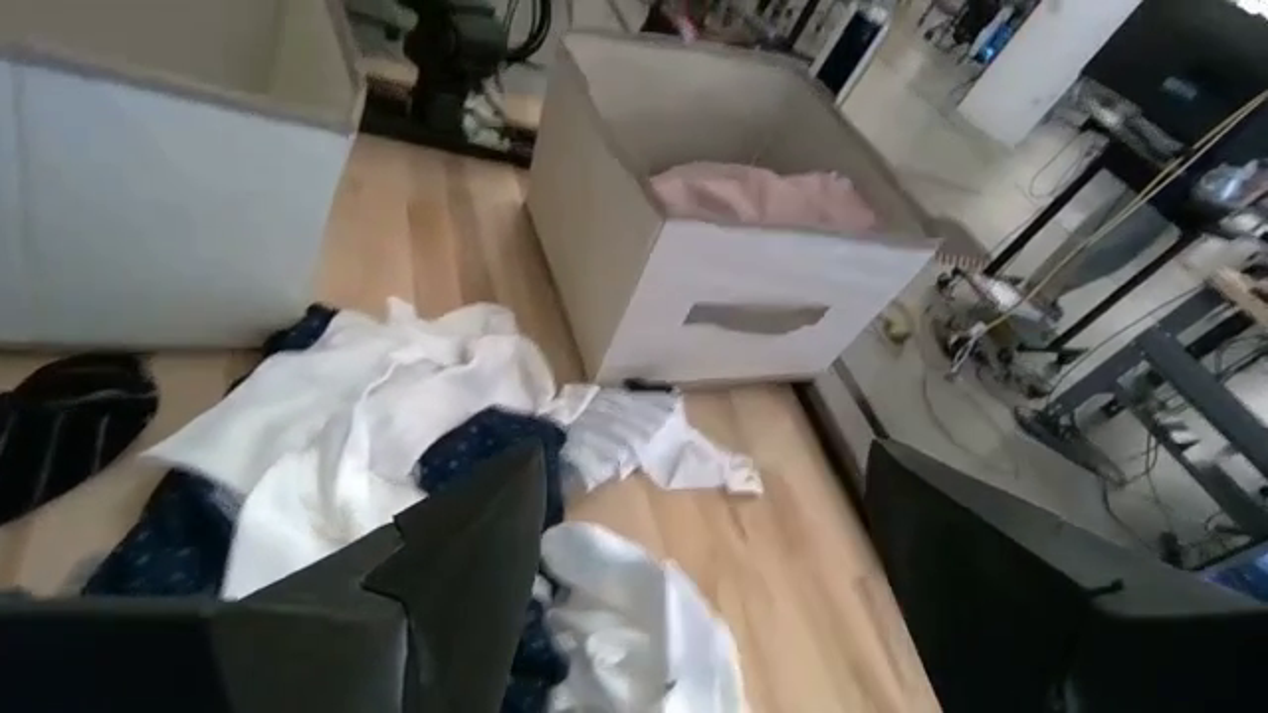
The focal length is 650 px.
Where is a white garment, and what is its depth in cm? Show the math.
Position in the image: (644, 640)
Endpoints: (547, 617), (714, 617)
Apparent size = 714 - 547 = 167 px
Physical size ≈ 10.3 cm
Distance from the camera = focal length * physical size / apparent size = 650 * 10.3 / 167 = 40.1 cm
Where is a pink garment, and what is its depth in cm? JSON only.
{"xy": [710, 191], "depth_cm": 64.3}
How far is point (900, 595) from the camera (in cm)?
9.4
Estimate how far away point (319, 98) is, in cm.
45.4
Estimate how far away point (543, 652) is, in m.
0.34
